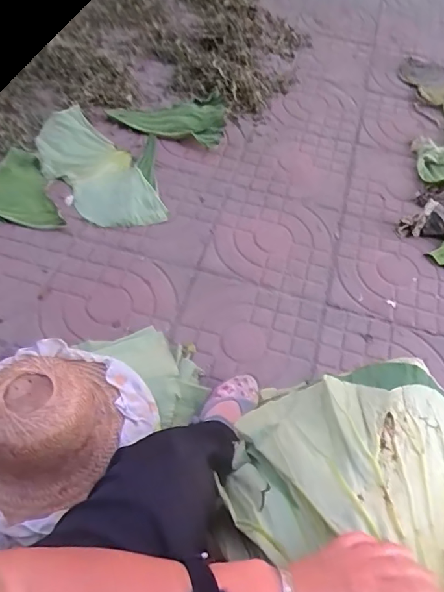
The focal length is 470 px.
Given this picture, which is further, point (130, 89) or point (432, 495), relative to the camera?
point (130, 89)

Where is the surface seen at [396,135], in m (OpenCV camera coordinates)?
(0.532, -0.489, 1.440)

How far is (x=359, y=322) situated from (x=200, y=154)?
2.035 ft

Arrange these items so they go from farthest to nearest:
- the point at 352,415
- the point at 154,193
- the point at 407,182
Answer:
the point at 407,182, the point at 154,193, the point at 352,415

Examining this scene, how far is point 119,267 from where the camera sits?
106.6 centimetres

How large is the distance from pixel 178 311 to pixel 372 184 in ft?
2.21

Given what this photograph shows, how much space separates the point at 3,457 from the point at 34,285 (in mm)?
446

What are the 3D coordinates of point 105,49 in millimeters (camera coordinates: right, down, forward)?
(-333, -704, 1348)

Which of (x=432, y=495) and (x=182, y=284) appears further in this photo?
(x=182, y=284)

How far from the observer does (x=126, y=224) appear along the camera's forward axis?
112.7cm

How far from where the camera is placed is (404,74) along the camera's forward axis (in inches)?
62.57

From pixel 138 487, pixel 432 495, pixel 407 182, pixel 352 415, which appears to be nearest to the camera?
pixel 138 487

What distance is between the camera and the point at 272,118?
144.8 cm

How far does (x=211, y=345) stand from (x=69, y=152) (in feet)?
2.14

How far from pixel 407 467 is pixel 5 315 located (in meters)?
0.81

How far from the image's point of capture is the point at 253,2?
6.273ft

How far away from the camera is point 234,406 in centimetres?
88.0

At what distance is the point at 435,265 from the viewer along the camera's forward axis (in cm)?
113.7

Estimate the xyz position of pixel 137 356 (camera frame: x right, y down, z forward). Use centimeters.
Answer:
(-16.3, 11.6, 91.4)

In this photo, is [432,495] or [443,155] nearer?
[432,495]

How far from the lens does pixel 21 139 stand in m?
1.21

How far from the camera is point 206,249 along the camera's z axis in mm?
1101

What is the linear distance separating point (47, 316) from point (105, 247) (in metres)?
0.21
